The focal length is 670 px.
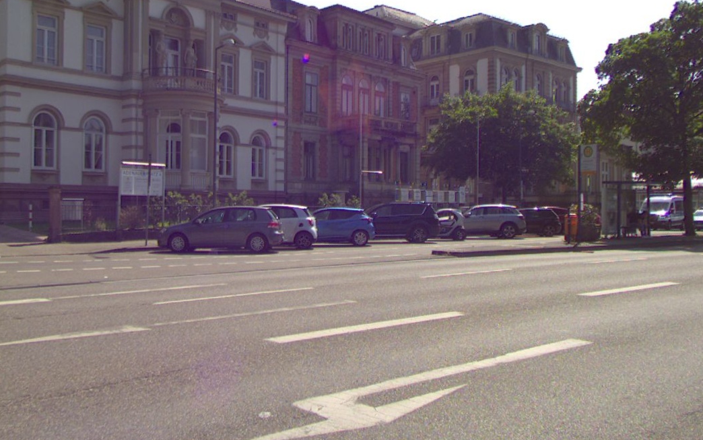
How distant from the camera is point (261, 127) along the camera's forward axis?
1488 inches

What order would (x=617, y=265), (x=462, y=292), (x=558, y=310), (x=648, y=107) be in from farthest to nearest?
(x=648, y=107)
(x=617, y=265)
(x=462, y=292)
(x=558, y=310)

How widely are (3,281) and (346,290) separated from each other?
6.45 m

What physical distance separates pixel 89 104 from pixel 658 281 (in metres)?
24.4

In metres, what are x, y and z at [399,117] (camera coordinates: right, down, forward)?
(3.24, -7.03, 48.55)

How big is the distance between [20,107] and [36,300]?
2019 centimetres

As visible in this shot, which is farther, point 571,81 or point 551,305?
point 571,81

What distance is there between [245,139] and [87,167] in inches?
389

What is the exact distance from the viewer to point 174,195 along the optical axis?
26248 millimetres

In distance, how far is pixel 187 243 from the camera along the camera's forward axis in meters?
20.8

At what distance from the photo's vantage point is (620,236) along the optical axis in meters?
29.6

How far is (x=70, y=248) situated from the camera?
67.4 ft

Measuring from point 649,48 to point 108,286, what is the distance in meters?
27.1

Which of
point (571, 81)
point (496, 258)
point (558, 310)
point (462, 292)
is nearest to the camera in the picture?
point (558, 310)

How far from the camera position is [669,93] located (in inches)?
1196

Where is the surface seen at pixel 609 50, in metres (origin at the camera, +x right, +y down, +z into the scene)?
(11.95, -7.76, 33.79)

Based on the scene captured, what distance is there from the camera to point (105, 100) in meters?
29.7

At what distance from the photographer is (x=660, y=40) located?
3125 centimetres

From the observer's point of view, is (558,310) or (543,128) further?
(543,128)

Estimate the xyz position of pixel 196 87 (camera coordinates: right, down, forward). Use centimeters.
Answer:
(-723, -597, 3036)

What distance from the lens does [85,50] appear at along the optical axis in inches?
1132

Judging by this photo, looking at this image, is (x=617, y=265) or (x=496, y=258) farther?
(x=496, y=258)

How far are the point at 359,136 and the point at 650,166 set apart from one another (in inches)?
607
